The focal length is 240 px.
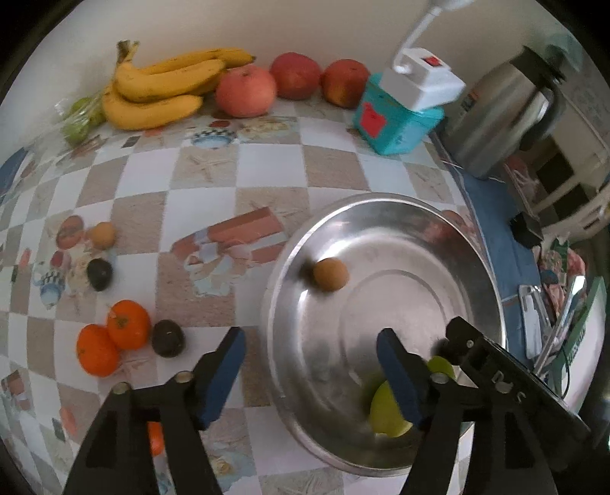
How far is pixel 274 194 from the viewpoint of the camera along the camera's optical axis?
8.13 inches

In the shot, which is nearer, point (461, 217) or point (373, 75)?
point (373, 75)

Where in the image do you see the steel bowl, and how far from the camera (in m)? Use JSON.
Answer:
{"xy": [385, 207], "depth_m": 0.193}

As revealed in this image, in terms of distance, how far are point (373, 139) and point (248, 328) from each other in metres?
0.254

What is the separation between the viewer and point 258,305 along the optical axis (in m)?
0.173

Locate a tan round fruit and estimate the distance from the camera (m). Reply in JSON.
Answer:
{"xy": [330, 275], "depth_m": 0.174}

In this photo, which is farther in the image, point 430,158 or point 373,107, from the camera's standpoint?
point 430,158

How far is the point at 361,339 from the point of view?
0.591 ft

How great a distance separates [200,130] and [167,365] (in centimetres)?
24.7

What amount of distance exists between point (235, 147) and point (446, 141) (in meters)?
0.343

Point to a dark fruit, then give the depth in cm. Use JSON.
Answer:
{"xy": [168, 337], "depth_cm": 13.3}

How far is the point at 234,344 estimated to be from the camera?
0.095 meters

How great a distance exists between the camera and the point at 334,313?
18.2 cm

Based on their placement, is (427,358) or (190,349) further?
(427,358)

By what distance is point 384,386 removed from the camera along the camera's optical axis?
0.497 ft

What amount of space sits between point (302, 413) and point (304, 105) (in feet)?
1.153

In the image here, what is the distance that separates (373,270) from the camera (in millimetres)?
202

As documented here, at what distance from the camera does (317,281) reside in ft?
0.585

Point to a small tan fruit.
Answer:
(103,235)

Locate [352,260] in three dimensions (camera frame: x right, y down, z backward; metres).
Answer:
(0.037, -0.007, -0.199)

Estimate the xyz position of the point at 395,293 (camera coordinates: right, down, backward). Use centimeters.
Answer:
(7.8, 2.3, -20.0)
